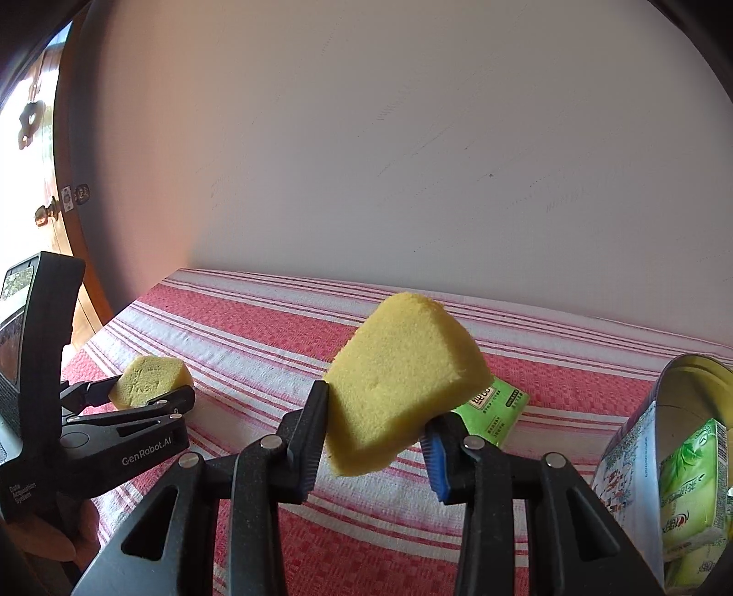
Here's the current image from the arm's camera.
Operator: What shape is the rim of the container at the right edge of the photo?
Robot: The rim of the container is rounded.
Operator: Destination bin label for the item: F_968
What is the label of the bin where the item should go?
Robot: F_968
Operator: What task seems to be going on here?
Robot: Two grippers seem to be picking up and handling yellow sponge-like pieces over a table.
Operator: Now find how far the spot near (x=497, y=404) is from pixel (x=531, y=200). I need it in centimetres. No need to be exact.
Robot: roughly 22 cm
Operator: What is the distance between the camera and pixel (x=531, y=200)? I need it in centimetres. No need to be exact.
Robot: Pixel (x=531, y=200) sits about 25 cm away.
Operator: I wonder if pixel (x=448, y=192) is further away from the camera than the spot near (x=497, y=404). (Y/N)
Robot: Y
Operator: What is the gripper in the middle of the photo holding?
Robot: A yellow sponge-like block
